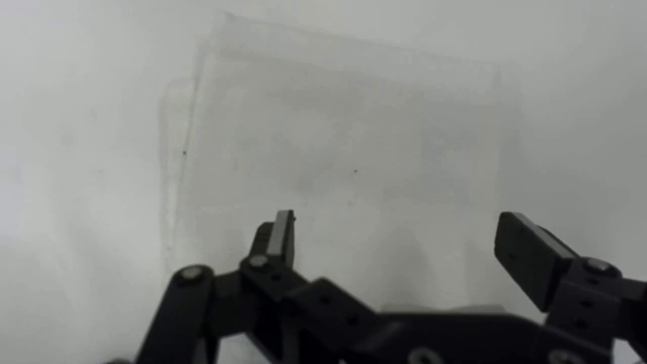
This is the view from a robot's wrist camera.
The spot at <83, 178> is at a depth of 8.6 in.
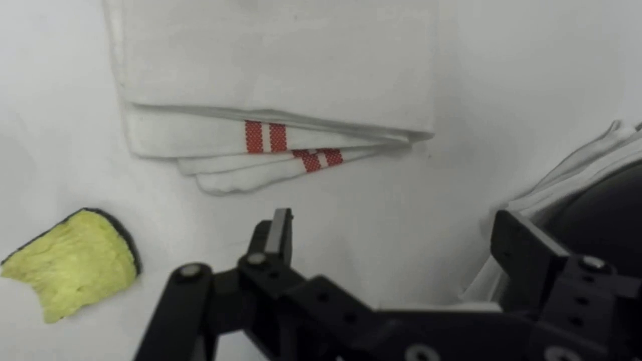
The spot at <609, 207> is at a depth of 7.2 in.
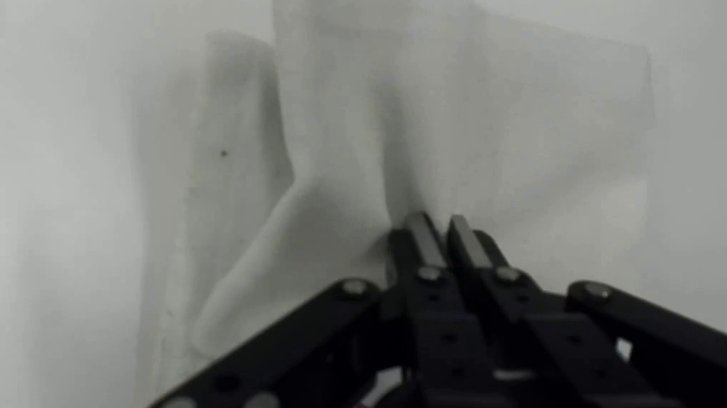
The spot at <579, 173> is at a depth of 7.4 in.
